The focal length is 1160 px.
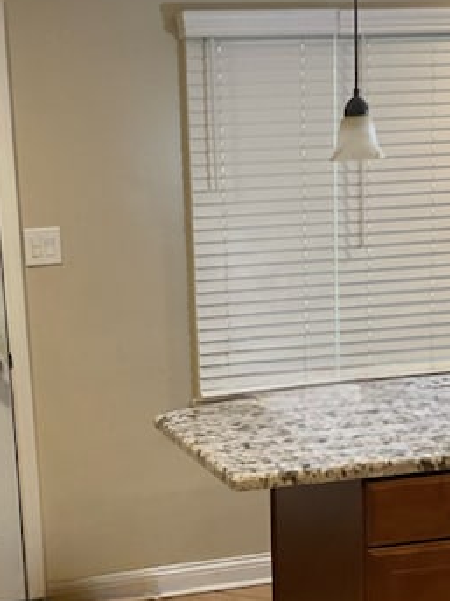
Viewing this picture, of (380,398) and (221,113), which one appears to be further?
(221,113)

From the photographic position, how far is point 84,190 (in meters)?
4.05

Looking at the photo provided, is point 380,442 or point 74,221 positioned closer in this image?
point 380,442

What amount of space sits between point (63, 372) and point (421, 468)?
189cm

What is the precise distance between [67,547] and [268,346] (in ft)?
3.41

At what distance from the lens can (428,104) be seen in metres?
4.41

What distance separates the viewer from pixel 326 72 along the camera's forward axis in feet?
14.0

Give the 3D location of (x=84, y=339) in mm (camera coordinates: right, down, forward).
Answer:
(-493, 136, 4076)

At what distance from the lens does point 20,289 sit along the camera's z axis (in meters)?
3.99

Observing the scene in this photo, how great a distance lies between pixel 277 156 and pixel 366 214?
0.41 metres

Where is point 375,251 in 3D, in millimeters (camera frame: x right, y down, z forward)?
(554, -173, 4392)

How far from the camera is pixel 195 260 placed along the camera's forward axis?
4.16 metres

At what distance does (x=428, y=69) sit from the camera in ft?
14.4

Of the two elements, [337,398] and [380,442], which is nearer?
[380,442]

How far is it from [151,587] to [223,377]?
2.71 feet

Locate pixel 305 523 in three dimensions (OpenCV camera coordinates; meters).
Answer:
(0.20, 0.54, 2.77)

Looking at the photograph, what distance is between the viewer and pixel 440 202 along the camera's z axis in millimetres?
4464

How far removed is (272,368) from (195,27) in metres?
1.21

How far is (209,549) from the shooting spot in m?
4.29

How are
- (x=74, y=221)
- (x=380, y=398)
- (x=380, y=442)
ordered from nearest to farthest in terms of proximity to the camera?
(x=380, y=442), (x=380, y=398), (x=74, y=221)

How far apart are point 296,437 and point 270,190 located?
172 centimetres

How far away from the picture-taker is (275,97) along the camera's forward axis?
4.21 metres

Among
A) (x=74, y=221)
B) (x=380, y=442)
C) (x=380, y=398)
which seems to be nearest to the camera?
(x=380, y=442)
